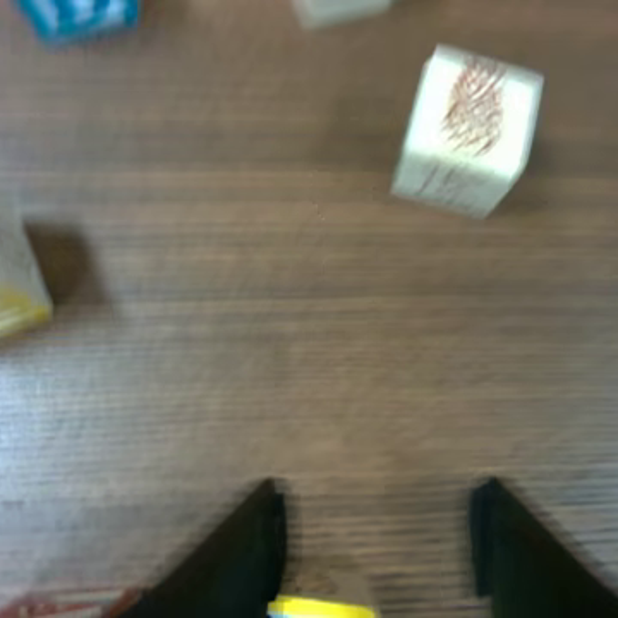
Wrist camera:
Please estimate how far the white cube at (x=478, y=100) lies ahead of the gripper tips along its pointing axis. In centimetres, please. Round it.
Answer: 8cm
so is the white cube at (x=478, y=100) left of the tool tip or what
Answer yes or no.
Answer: no
